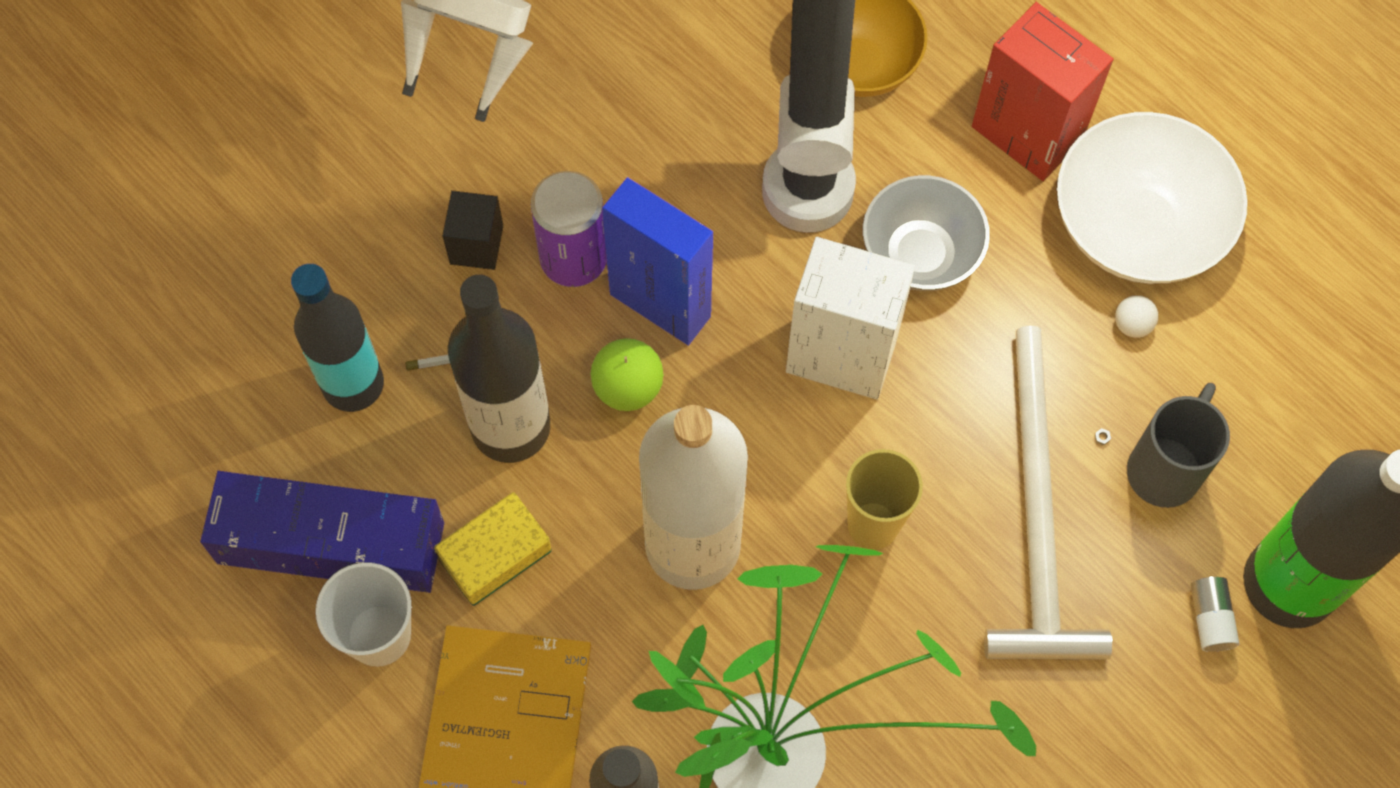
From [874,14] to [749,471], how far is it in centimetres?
50.5

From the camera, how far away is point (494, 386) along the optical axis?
1663 millimetres

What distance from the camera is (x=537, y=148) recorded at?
1.961 m

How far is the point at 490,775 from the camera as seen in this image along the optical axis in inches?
67.60

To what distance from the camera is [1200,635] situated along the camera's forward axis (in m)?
1.761

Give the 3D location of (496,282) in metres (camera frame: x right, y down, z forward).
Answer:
(-0.197, -0.108, 1.906)

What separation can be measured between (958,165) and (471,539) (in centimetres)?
61.5

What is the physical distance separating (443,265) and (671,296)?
25.2 centimetres

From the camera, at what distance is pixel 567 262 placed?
1849mm

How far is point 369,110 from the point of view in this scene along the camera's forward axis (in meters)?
1.976

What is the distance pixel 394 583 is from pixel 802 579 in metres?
0.449

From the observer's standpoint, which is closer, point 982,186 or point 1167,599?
point 1167,599

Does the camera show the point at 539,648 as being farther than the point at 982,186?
No

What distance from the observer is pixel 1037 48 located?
182.6 cm

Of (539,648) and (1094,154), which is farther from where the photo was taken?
(1094,154)

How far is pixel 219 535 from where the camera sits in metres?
1.737

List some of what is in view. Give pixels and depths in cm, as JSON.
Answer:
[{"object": "bottle", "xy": [498, 375], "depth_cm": 165.5}, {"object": "box", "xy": [847, 317], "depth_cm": 171.6}]

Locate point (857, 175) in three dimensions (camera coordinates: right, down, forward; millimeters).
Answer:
(156, -217, 1951)
